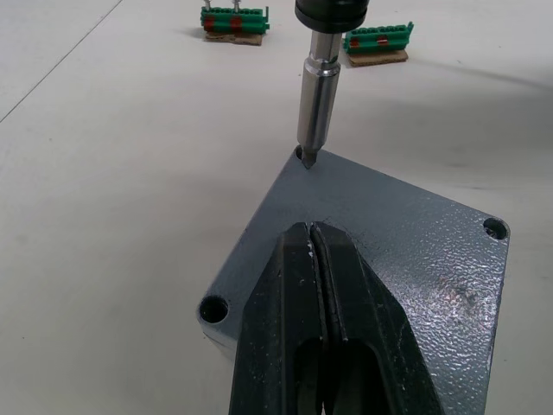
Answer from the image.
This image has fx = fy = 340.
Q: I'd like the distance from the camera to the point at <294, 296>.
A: Approximately 67 mm
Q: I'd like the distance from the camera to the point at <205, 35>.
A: Approximately 245 mm
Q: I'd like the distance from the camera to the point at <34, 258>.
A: Approximately 151 mm
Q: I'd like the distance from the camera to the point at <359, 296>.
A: Approximately 67 mm
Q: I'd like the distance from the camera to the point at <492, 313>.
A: Approximately 94 mm
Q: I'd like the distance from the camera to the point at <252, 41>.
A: Approximately 240 mm
